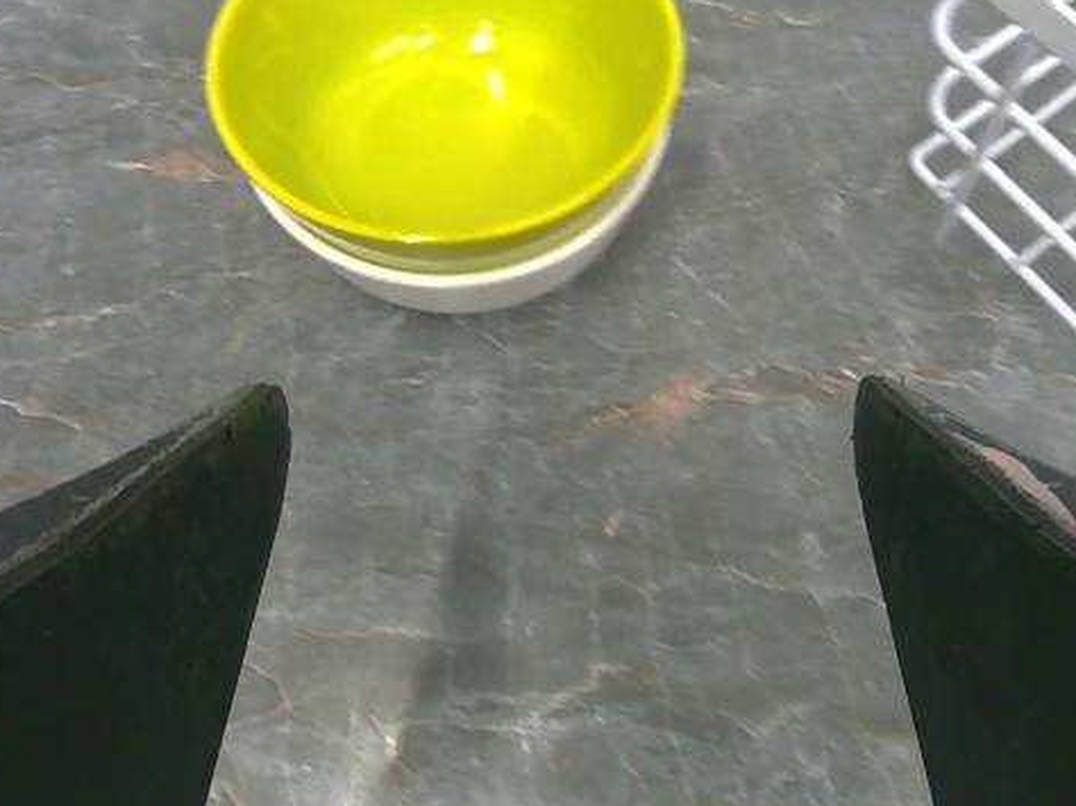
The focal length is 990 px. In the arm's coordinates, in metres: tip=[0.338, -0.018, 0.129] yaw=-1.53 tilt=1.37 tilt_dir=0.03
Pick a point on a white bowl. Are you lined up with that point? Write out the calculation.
White bowl: pixel (482, 291)
Spot straight below the gripper: (568, 567)
Offset right in the picture ~ -0.021 m
Offset up in the picture ~ 0.056 m
Picture right, in the arm's axes = (cos(yaw), sin(yaw)) = (cos(-1.53), sin(-1.53)) = (0.041, -0.999)
Picture up, in the arm's axes = (-sin(yaw), cos(yaw)) = (0.999, 0.041)
Move = offset right * picture right + offset up * picture up = -0.021 * (0.041, -0.999) + 0.056 * (0.999, 0.041) = (0.055, 0.023) m
Target = tip + move = (0.338, -0.018) + (0.055, 0.023) = (0.393, 0.005) m
Distance to move = sqrt(0.055**2 + 0.023**2) = 0.060 m
Lined up (within 0.02 m)? 0.060 >= 0.02, so no
